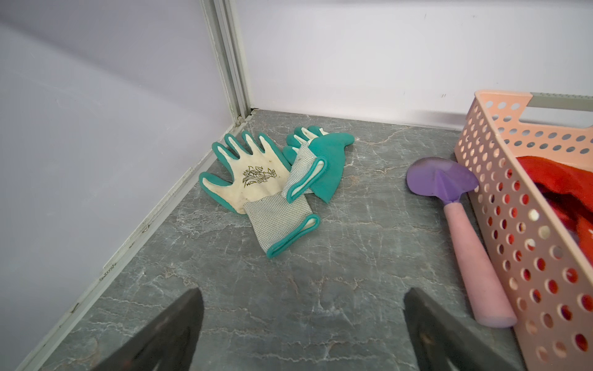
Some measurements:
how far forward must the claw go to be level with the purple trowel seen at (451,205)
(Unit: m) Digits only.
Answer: 0.123
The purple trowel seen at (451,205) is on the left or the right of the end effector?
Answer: right
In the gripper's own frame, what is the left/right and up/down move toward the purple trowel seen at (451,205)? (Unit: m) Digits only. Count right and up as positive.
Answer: (0.160, -0.031)
